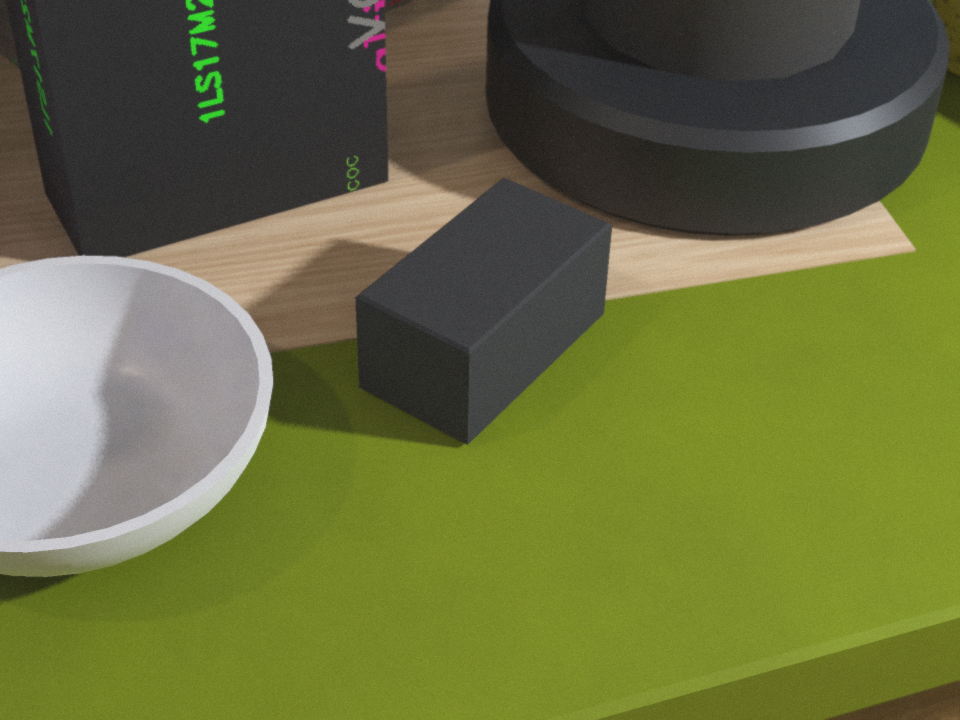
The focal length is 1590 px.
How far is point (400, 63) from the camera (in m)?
0.51
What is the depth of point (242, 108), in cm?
41.8
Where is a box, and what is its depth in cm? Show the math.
Position in the image: (482, 308)
Edge pixels: (382, 399), (578, 210)
Span in the image = √((578 − 382)² + (399 − 210)²) = 272 px
True span ≈ 6.9 cm
Depth = focal length × true span / span in the image = 1590 × 6.9 / 272 = 40.3 cm
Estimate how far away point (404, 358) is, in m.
0.38
